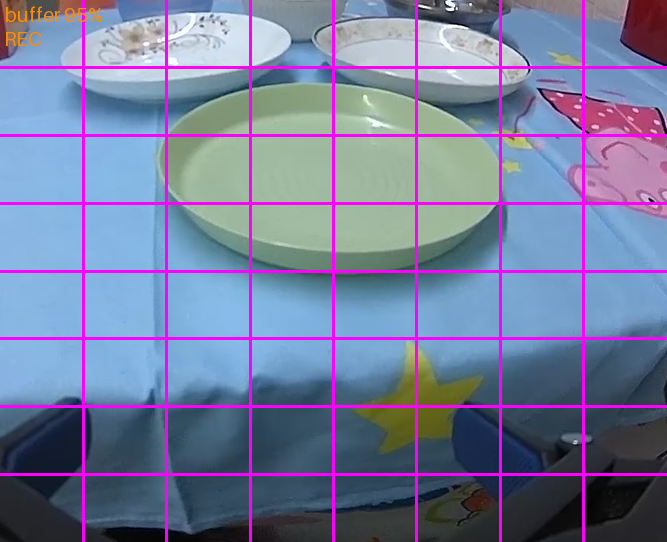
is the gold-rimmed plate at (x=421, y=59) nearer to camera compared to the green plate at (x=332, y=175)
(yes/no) No
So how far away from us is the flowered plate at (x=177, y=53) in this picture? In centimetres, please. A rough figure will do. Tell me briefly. 46 centimeters.
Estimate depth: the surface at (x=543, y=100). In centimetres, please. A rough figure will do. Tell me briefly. I'd estimate 44 centimeters.
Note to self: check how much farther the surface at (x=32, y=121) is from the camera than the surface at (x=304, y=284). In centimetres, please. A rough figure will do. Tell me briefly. The surface at (x=32, y=121) sits 12 centimeters further back.
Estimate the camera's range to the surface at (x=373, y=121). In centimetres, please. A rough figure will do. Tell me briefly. Roughly 36 centimeters.
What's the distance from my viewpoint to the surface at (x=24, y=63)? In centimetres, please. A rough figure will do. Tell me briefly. The camera is 46 centimeters from the surface at (x=24, y=63).
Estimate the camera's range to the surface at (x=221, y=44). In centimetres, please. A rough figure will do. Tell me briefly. Roughly 47 centimeters.
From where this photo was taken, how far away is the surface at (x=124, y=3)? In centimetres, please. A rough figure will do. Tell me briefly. Approximately 48 centimeters.
